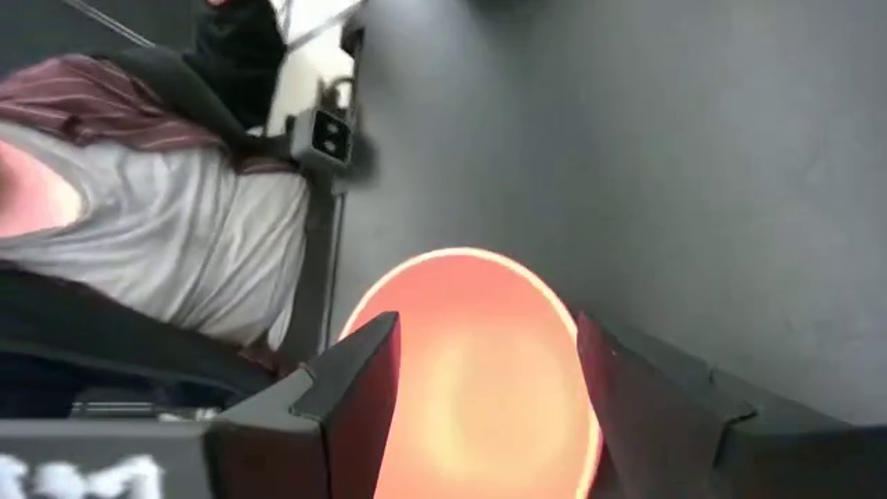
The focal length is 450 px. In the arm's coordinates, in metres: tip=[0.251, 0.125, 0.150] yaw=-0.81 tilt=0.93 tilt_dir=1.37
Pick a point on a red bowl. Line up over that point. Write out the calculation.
Red bowl: at (471, 374)
Where the gripper would land: (645, 373)
Offset right in the picture ≈ -0.091 m
Offset up in the picture ≈ 0.003 m
Picture right, in the arm's axes = (cos(yaw), sin(yaw)) = (cos(-0.81), sin(-0.81)) = (0.689, -0.724)
Picture up, in the arm's axes = (-sin(yaw), cos(yaw)) = (0.724, 0.689)
Move = offset right × picture right + offset up × picture up = -0.091 × (0.689, -0.724) + 0.003 × (0.724, 0.689) = (-0.061, 0.068) m
Goal = tip + move = (0.251, 0.125) + (-0.061, 0.068) = (0.190, 0.193) m
Length of the move = √((-0.061)² + 0.068²) = 0.091 m
Lined up already (within 0.02 m)? 0.091 ≥ 0.02, so no
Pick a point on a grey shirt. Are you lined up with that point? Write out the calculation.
Grey shirt: at (182, 237)
Where the gripper would land: (645, 373)
Offset right in the picture ≈ -0.365 m
Offset up in the picture ≈ 0.132 m
Picture right, in the arm's axes = (cos(yaw), sin(yaw)) = (cos(-0.81), sin(-0.81)) = (0.689, -0.724)
Picture up, in the arm's axes = (-sin(yaw), cos(yaw)) = (0.724, 0.689)
Move = offset right × picture right + offset up × picture up = -0.365 × (0.689, -0.724) + 0.132 × (0.724, 0.689) = (-0.156, 0.355) m
Goal = tip + move = (0.251, 0.125) + (-0.156, 0.355) = (0.095, 0.480) m
Length of the move = √((-0.156)² + 0.355²) = 0.388 m
Lined up (within 0.02 m)? 0.388 ≥ 0.02, so no
